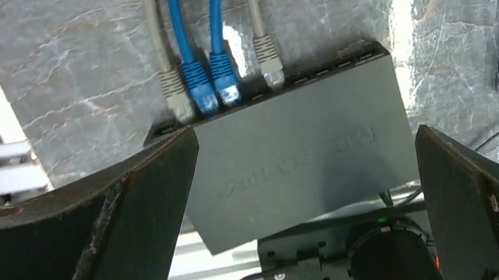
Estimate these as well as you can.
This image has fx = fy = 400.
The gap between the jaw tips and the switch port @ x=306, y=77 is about 10.6 cm.
